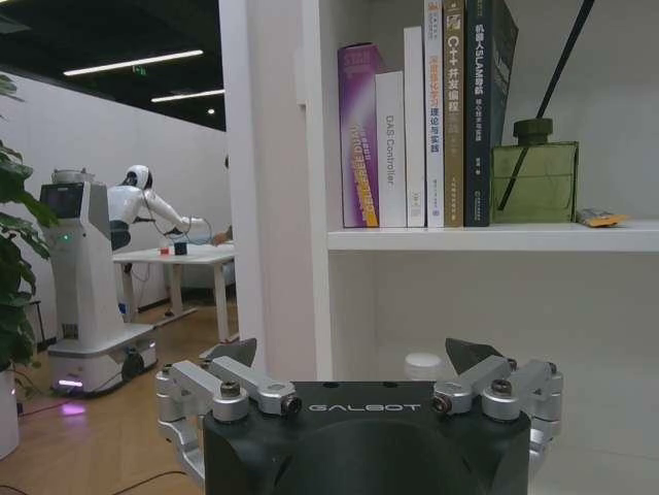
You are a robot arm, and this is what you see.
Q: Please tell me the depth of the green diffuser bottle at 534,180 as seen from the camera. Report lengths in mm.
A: 456
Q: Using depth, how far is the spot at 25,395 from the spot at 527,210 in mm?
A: 3076
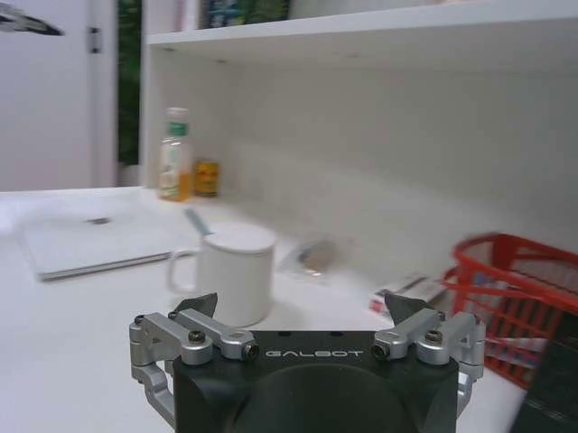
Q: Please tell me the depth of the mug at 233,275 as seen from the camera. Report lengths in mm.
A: 375
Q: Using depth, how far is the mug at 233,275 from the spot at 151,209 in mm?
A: 420
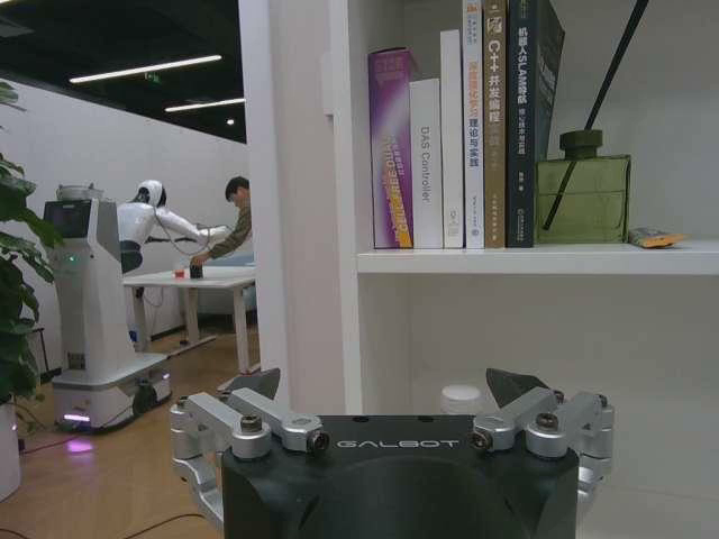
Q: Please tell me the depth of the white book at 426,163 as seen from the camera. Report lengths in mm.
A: 449
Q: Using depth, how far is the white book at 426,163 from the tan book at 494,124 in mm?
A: 75
